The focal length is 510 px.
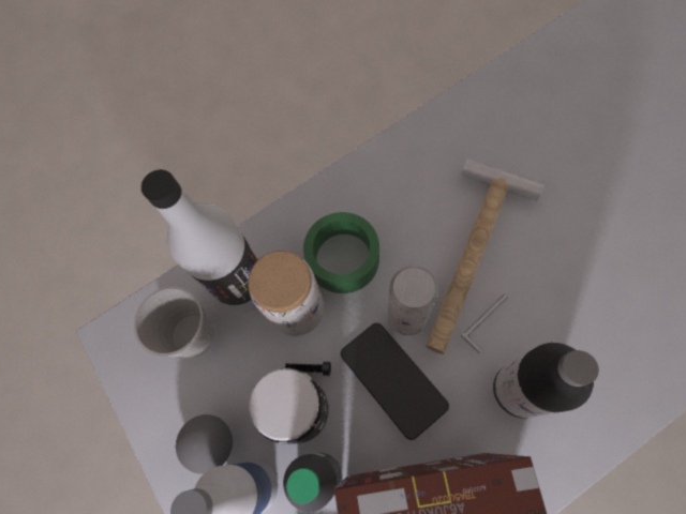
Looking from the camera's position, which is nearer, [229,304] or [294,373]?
[294,373]

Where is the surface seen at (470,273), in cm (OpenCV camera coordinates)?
(16.6, 2.2, 67.1)

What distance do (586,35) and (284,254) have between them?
620mm

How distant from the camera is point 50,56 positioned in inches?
66.05

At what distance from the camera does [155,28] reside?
1687 millimetres

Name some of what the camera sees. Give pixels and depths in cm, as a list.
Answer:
- jar [288, 407]: 54.7 cm
- hammer [477, 241]: 68.4 cm

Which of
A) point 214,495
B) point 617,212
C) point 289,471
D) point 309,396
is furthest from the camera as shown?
point 617,212

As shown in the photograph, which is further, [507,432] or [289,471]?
[507,432]

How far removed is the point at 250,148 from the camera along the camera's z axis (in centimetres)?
149.8

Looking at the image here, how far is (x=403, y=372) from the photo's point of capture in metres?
0.65

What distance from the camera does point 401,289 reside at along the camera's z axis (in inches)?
21.86

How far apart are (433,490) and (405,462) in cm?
19.8

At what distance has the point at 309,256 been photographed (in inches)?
26.29

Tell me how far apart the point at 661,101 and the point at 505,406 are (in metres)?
0.52

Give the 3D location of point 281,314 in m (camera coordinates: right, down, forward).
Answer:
(-0.070, 0.065, 0.571)

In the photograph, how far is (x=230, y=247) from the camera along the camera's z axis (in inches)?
20.75

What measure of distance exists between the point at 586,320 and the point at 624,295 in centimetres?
6.2

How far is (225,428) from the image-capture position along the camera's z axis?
603mm
